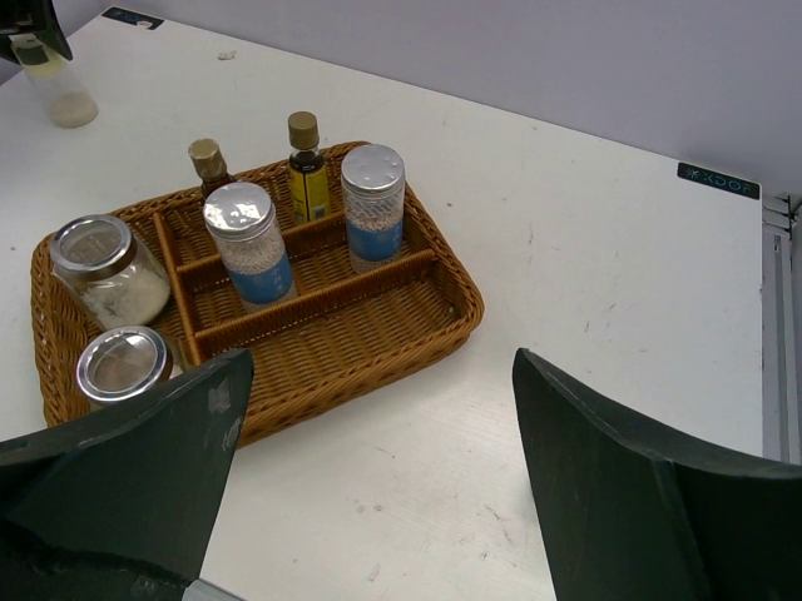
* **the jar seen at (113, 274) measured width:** 3 in
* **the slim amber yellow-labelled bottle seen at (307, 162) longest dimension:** 5 in
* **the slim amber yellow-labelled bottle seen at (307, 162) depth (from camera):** 20 in
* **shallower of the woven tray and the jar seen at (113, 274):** the jar
